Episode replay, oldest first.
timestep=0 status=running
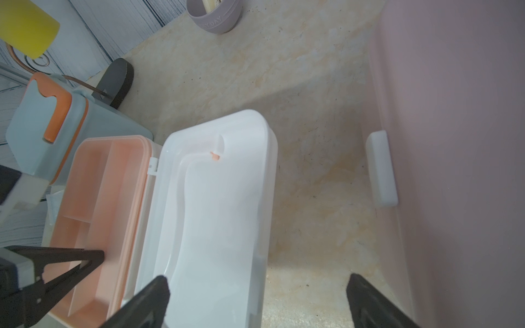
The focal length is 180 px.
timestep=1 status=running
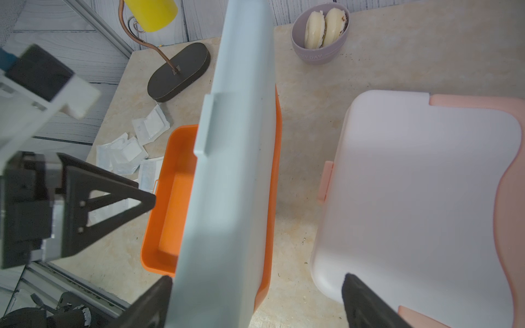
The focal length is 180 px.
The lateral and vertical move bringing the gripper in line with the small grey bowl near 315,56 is 11.0 centimeters to the right and 11.8 centimeters up.
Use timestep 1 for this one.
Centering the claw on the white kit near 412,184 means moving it 13.4 centimeters to the right and 0.6 centimeters up.
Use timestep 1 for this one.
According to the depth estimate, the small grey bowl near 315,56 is 37.3 centimeters from the camera.
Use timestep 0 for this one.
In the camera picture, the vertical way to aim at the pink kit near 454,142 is up.
